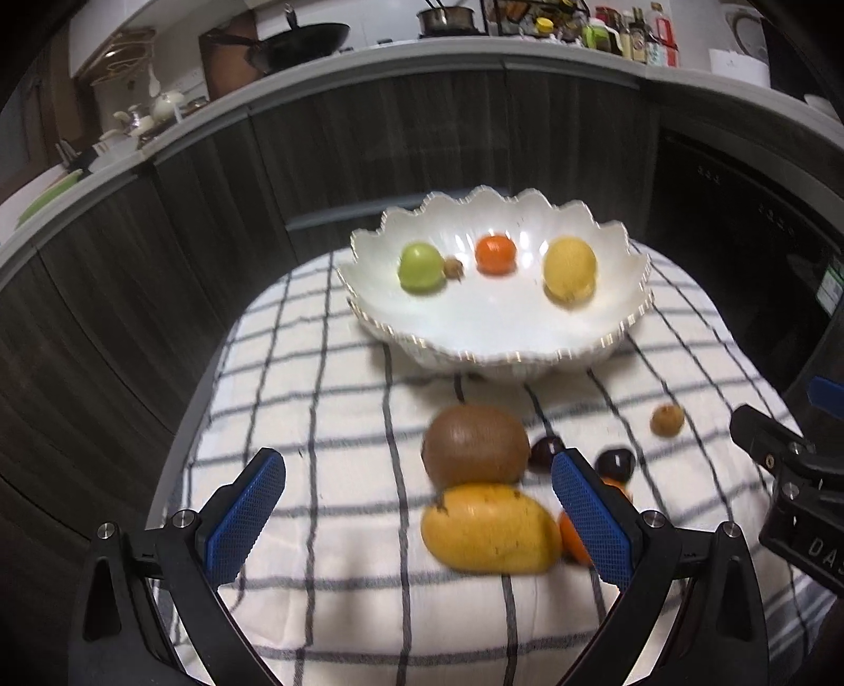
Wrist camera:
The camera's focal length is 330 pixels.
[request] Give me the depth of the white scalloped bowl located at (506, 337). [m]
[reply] Roughly 0.274 m
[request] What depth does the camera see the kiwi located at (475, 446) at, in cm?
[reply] Roughly 16.6 cm
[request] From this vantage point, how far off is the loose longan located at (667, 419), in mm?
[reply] Roughly 179 mm
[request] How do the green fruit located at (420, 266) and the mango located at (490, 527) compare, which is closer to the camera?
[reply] The mango
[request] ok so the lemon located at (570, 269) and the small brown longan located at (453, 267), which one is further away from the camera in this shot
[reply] The small brown longan
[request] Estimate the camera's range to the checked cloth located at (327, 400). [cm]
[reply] Roughly 25.8 cm
